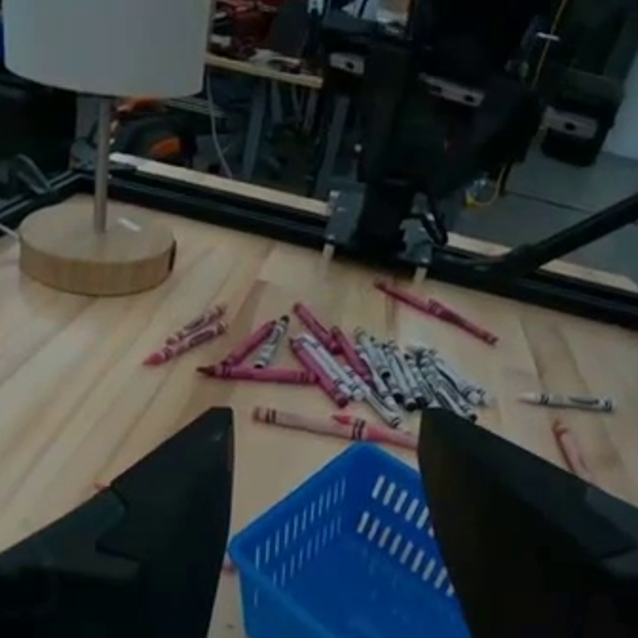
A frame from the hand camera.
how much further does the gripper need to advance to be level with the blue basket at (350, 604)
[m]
It's 0.146 m.

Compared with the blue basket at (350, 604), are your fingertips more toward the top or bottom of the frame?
The fingertips are nearer the top of the frame than the blue basket at (350, 604).

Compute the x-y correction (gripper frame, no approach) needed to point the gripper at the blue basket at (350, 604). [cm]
It's 2.4 cm to the right and 17.8 cm down.

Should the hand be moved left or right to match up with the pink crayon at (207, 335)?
The pink crayon at (207, 335)? left.

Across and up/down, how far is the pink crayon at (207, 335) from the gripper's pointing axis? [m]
To line the gripper up with the pink crayon at (207, 335) in its own frame, it should move 0.071 m to the left and 0.118 m down.

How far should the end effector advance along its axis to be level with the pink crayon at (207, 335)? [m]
It's 0.374 m.

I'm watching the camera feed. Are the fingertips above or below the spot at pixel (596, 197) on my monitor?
In the picture, the fingertips are below the spot at pixel (596, 197).

